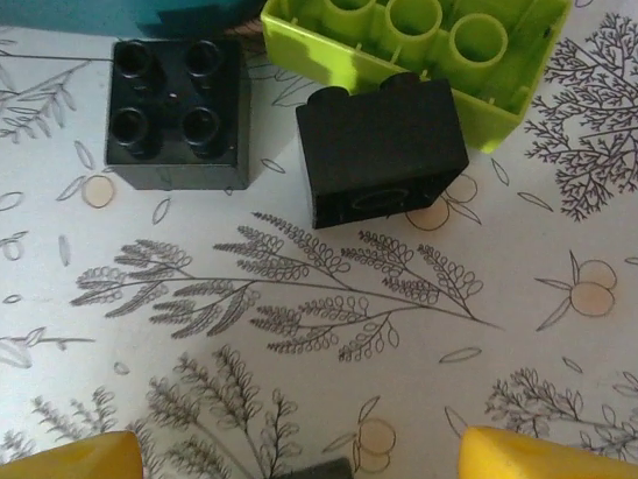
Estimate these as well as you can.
- I need to know whether the upturned lime brick @ [431, 53] is less than 4.7 cm from the hand's fingertips.
- No.
- I need to know whether the square black brick @ [176, 111] is less than 4 cm from the hand's fingertips.
- No.
